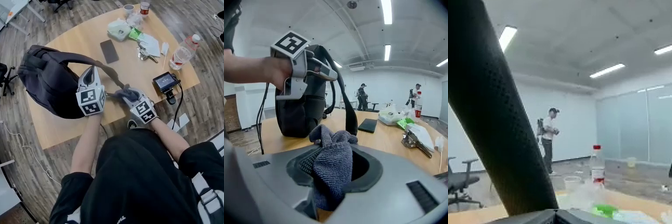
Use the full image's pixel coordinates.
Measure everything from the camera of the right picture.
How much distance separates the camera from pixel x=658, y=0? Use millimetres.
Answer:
Approx. 2929 millimetres
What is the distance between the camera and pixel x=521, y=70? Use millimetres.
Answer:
Approx. 4688 millimetres
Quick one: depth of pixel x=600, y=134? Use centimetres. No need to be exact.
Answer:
Approx. 616 centimetres
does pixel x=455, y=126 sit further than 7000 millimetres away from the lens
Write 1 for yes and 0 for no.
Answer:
0
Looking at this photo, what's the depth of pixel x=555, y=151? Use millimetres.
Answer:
Approx. 5306 millimetres
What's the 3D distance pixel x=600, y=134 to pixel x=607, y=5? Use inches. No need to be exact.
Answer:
Approx. 171 inches
